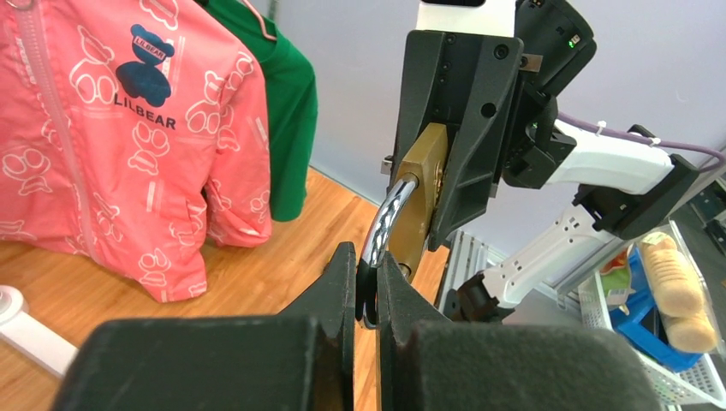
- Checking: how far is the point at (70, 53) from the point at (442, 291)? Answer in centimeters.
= 69.2
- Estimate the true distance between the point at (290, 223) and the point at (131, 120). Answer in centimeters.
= 40.0
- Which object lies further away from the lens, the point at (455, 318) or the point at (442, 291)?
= point at (442, 291)
